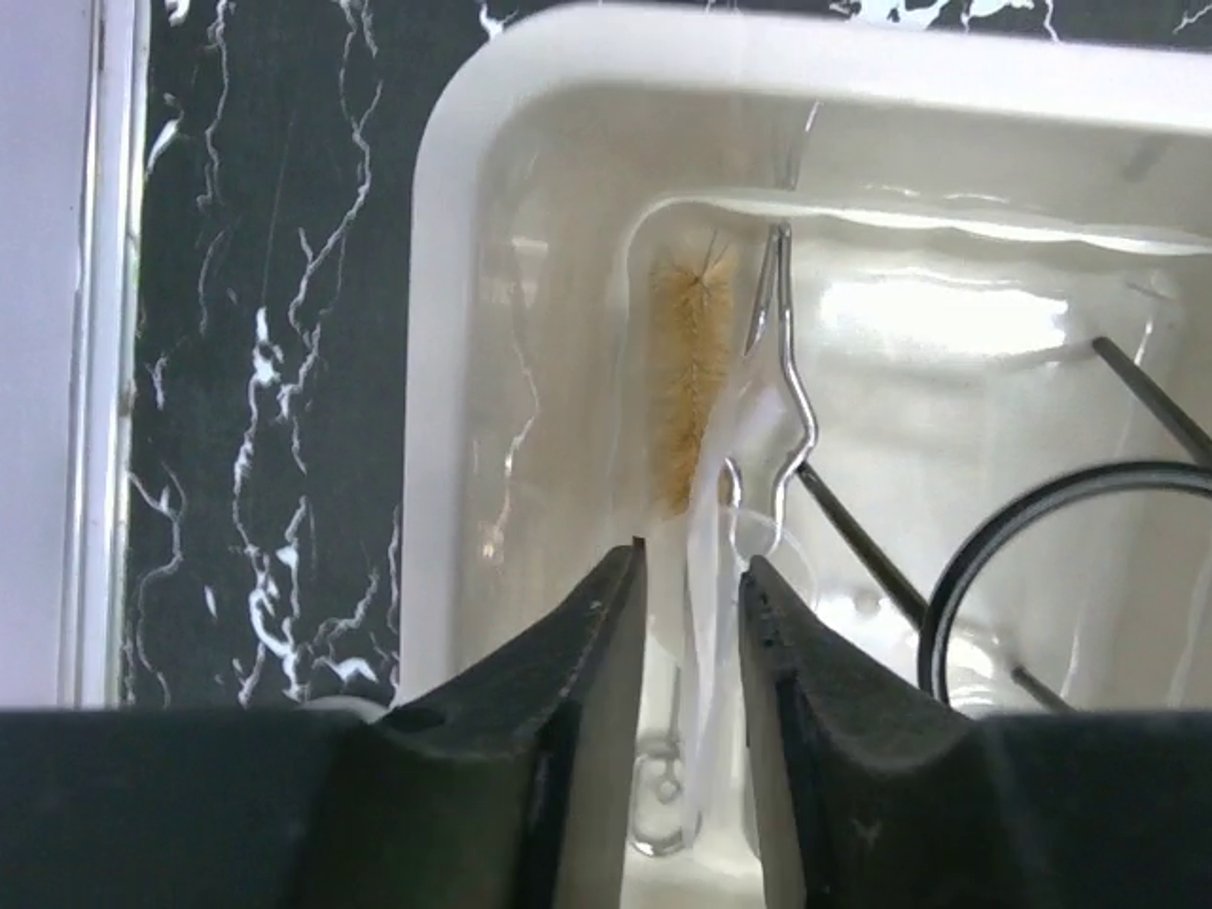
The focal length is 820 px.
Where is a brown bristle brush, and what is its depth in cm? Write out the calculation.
Location: (690, 313)
Edges: (686, 508), (693, 249)
Apparent size = √((693 - 686)² + (508 - 249)²) = 259 px
True size ≈ 8.4 cm
Depth = focal length × true size / apparent size = 820 × 8.4 / 259 = 26.6 cm
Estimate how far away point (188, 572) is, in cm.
31.4
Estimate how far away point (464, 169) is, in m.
0.131
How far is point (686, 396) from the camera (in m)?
0.262
